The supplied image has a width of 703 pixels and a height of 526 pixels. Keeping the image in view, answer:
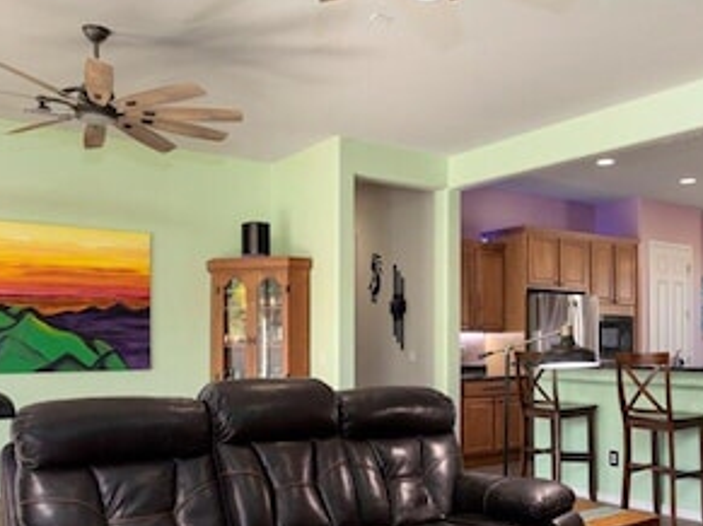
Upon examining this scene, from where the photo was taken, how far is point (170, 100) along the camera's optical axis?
3.85m

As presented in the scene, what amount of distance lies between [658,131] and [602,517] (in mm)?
2614

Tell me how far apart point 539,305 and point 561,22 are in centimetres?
386

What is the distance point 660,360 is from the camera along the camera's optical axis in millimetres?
4581

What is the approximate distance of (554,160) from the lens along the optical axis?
5337 mm

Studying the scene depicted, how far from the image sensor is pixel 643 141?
4750 mm

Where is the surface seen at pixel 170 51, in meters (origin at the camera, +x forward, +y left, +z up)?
(4.23, 0.99, 1.14)

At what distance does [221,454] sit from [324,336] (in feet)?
9.66

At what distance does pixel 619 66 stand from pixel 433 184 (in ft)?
6.98

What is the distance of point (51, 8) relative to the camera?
370 centimetres

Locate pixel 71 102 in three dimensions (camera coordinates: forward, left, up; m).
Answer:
(3.97, 1.45, 0.81)

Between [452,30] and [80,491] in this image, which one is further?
[452,30]

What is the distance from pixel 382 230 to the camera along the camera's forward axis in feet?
21.6

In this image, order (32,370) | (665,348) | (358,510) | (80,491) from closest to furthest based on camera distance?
(80,491)
(358,510)
(32,370)
(665,348)

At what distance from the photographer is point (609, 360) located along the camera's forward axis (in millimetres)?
6644

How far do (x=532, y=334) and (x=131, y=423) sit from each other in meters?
5.20

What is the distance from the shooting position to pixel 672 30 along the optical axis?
3741mm

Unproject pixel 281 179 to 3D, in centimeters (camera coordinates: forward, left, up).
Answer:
(644, 59, 69)

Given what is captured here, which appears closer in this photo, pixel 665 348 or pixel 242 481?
pixel 242 481

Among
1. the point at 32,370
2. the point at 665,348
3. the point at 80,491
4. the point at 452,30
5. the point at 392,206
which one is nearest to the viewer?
the point at 80,491

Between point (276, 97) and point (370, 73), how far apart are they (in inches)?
30.1

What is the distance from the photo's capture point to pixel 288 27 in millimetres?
3891

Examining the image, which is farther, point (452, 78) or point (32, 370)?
point (32, 370)
